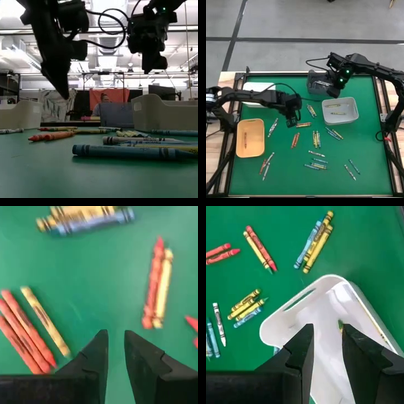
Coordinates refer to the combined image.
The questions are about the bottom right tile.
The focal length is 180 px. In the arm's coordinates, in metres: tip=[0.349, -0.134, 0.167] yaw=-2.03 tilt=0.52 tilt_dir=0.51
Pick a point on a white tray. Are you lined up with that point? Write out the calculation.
White tray: at (305, 310)
Going straight down, the gripper lands at: (369, 308)
Gap right in the image ≈ -0.100 m
Gap up in the image ≈ -0.007 m
Image right, in the arm's axes = (cos(yaw), sin(yaw)) = (cos(-2.03), sin(-2.03)) = (-0.443, -0.896)
Image up, in the arm's axes = (-sin(yaw), cos(yaw)) = (0.896, -0.443)
Move = gap right × image right + gap up × image up = -0.100 × (-0.443, -0.896) + (-0.007) × (0.896, -0.443) = (0.038, 0.093) m
Target = tip + move = (0.349, -0.134) + (0.038, 0.093) = (0.387, -0.041) m
Distance to move = √(0.038² + 0.093²) = 0.100 m
Lined up (within 0.02 m)? 0.100 ≥ 0.02, so no
